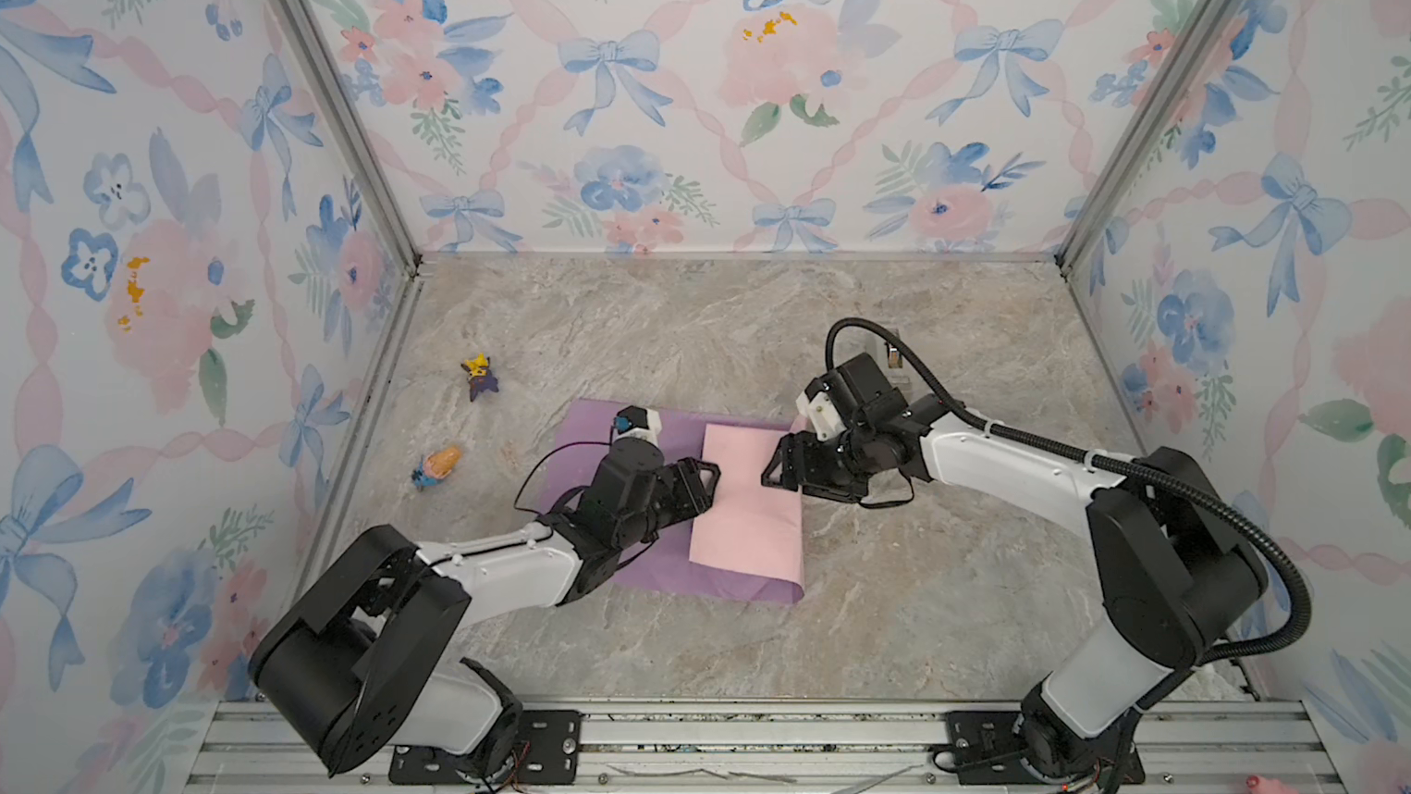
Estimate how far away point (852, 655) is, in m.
0.823
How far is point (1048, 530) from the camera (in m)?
0.926
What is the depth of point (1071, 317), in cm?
117.4
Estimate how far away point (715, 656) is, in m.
0.821
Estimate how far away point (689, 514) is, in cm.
79.3
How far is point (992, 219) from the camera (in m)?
1.239
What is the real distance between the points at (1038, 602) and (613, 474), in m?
0.575
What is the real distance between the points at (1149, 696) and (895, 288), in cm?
74.5
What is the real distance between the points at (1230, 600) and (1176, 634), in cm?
5.1
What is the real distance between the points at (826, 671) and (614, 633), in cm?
25.6
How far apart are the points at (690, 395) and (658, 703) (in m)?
0.423
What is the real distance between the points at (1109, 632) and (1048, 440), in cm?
15.2
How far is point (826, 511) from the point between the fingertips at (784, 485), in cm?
8.4
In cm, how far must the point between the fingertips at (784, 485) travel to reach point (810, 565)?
10.7
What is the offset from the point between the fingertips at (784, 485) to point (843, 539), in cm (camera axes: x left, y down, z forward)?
-8.0, 7.3, 1.0
